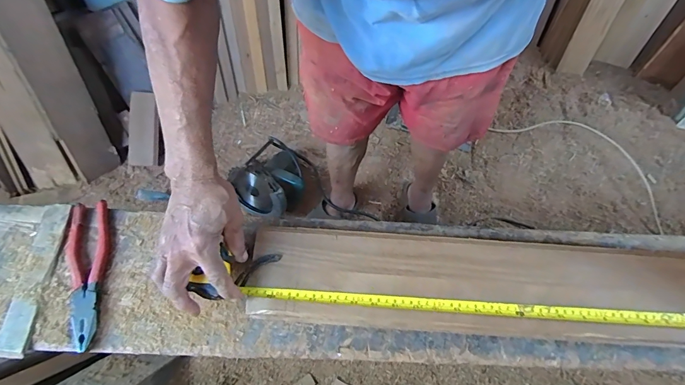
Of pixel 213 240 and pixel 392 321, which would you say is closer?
pixel 213 240

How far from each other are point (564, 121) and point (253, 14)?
1.099 metres

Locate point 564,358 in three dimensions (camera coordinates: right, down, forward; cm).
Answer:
(28.0, 21.0, 47.6)

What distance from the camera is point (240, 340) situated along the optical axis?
470 millimetres

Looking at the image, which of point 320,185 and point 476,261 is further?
point 320,185

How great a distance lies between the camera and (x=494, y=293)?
0.473m

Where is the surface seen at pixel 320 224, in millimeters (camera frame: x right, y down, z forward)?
(-31, 46, 534)

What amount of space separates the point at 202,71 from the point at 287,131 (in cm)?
89.0

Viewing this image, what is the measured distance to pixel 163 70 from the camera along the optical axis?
390mm

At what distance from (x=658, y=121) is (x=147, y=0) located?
1.633m

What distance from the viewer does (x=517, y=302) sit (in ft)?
1.536

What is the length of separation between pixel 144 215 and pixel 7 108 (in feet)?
2.544

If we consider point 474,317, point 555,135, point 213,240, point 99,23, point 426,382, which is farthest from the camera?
point 555,135

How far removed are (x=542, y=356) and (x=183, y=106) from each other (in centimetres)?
52.6

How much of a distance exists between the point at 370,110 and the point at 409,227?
0.317 meters

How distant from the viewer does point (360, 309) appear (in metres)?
0.456

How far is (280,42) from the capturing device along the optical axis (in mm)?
1217

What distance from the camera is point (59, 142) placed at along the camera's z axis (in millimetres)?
984

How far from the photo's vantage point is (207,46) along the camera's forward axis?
16.02 inches

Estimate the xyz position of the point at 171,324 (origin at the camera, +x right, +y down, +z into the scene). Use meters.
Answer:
(-0.216, 0.168, 0.472)

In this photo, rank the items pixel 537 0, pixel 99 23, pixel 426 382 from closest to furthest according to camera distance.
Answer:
1. pixel 537 0
2. pixel 426 382
3. pixel 99 23

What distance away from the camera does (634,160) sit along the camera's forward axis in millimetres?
1285
